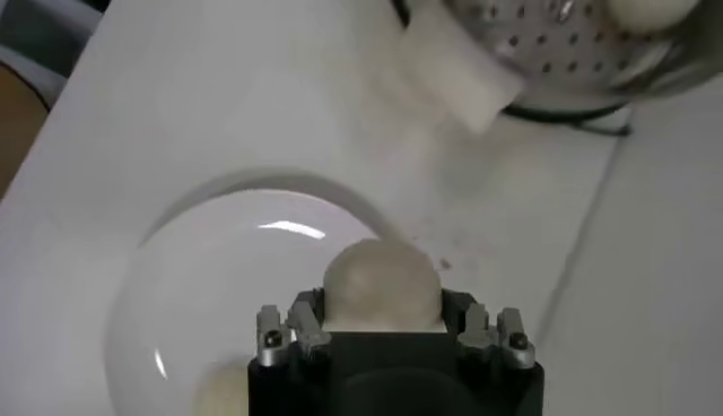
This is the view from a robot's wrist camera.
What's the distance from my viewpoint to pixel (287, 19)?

approx. 411 mm

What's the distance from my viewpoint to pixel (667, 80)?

approx. 253 mm

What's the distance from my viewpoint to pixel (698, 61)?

approx. 253 mm

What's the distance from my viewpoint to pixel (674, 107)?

approx. 452 mm

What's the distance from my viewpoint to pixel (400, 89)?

approx. 434 mm

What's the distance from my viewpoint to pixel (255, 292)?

approx. 401 mm

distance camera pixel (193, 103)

approx. 394 mm

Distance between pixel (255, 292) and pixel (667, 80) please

approx. 396 mm

